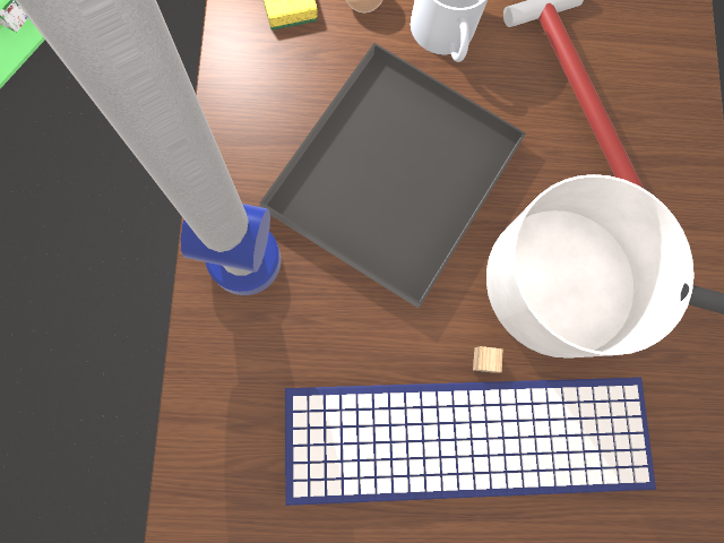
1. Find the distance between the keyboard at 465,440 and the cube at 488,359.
~9.9 cm
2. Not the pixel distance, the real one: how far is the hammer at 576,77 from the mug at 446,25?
~19.3 cm
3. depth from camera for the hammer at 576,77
~74.8 cm
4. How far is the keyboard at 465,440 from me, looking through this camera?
~65.0 cm
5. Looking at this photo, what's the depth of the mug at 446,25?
~70.8 cm
